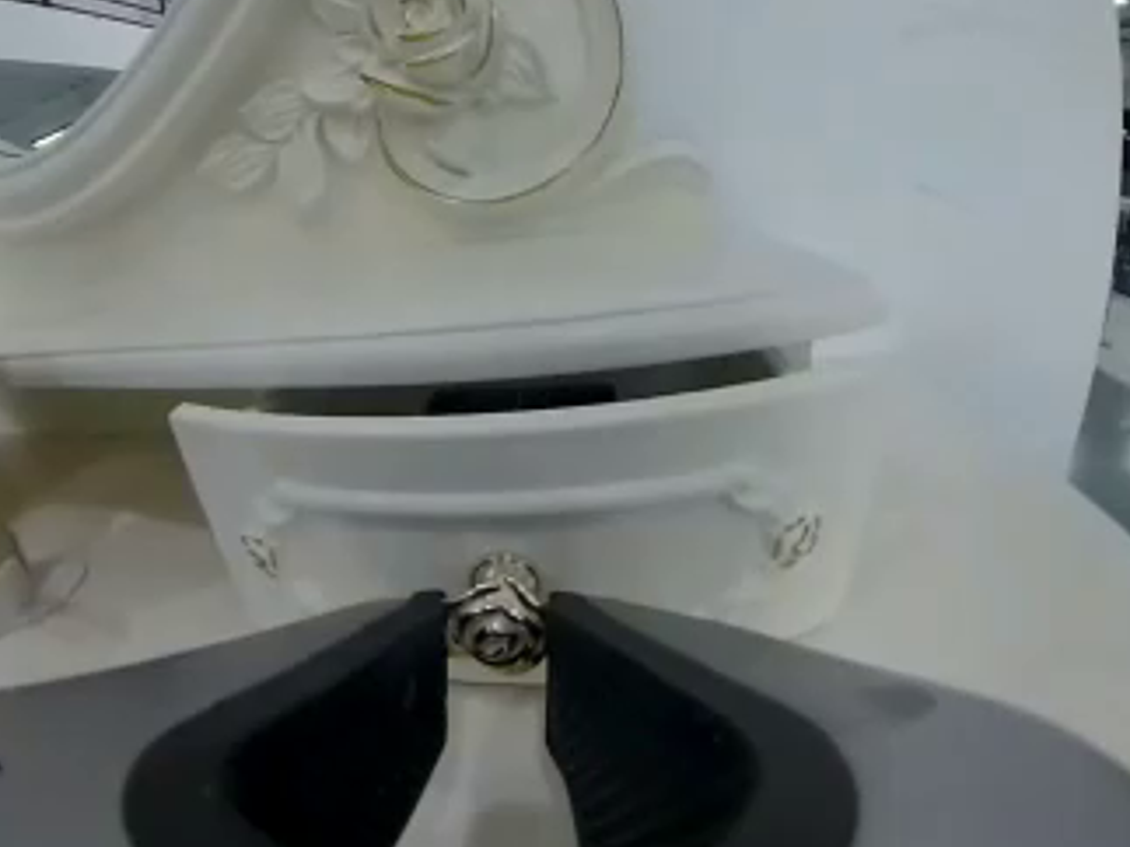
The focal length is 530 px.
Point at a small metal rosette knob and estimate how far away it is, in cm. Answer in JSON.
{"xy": [495, 628], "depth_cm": 8.6}
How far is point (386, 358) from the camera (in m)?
0.114
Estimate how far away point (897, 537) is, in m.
0.172
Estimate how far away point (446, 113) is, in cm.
21.2
